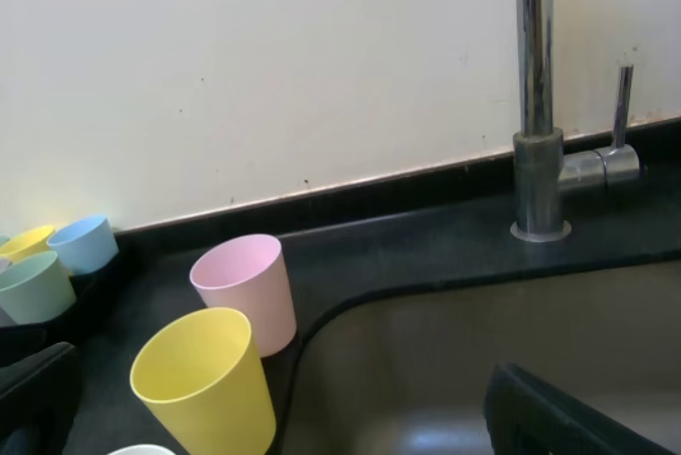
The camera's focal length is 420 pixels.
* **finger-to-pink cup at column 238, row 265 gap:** 265 mm
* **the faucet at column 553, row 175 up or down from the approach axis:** down
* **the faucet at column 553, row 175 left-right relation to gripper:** right
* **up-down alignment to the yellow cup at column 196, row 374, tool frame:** 144 mm down
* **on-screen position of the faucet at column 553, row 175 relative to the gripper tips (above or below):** above
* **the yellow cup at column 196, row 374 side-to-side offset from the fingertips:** 62 mm left
